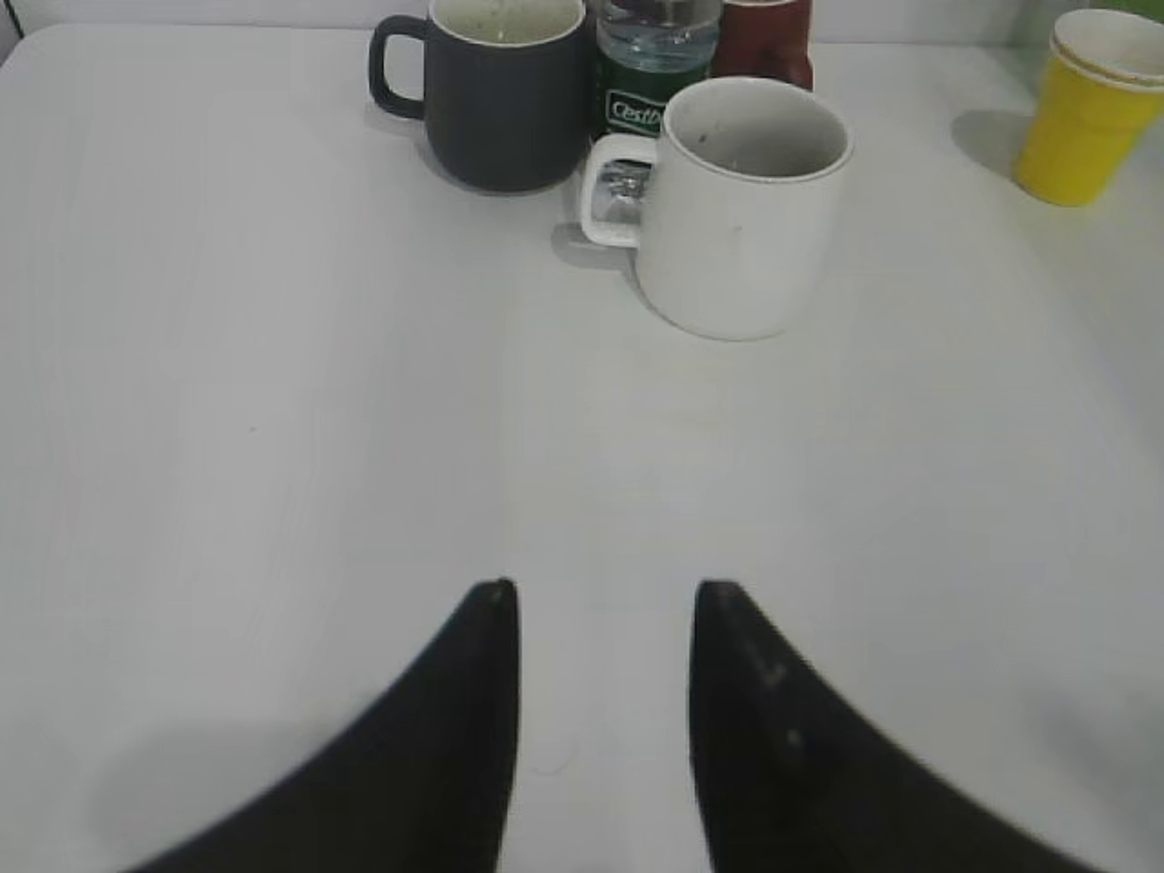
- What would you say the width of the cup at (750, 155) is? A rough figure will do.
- 4 in
